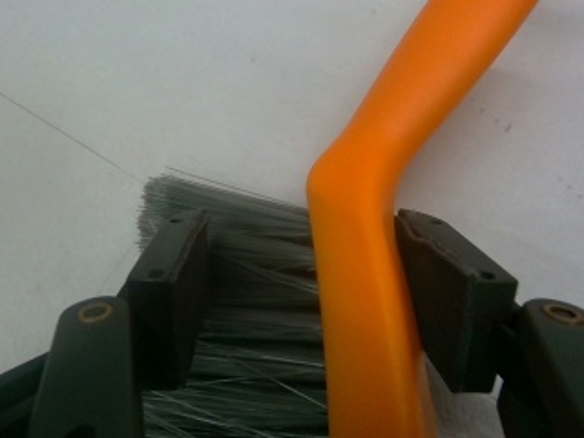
Question: Which of the spot at pixel (238,83) and the spot at pixel (453,354) is at the greater distance from the camera?
Answer: The spot at pixel (238,83).

Question: Say the depth of the spot at pixel (526,165). Measure in cm.
Answer: 11.9 cm.

Question: depth of the spot at pixel (154,104)
Measure in cm.
Answer: 14.8 cm.

Question: Of the two, the spot at pixel (373,130) and the spot at pixel (544,309), which is closest to the camera?
Answer: The spot at pixel (544,309).

Question: The spot at pixel (544,309) is how far from the spot at pixel (154,104)? Measure in cm.
Answer: 13.6 cm.

Question: In the actual world, the spot at pixel (479,106) is how far from the spot at pixel (238,83)? Measure in cm.
Answer: 8.1 cm.

